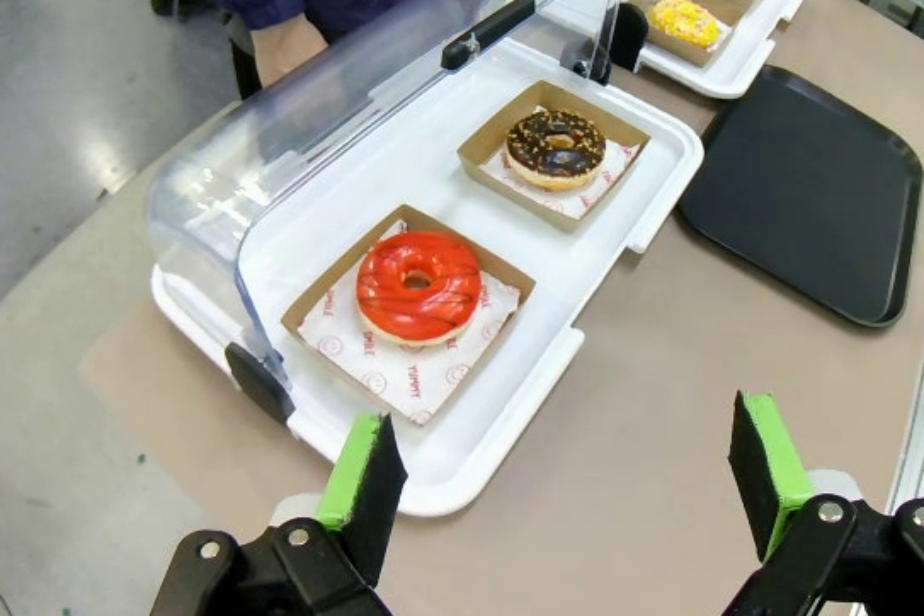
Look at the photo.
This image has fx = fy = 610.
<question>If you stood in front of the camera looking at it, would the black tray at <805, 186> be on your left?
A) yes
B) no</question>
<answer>A</answer>
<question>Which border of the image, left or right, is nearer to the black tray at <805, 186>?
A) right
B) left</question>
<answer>A</answer>
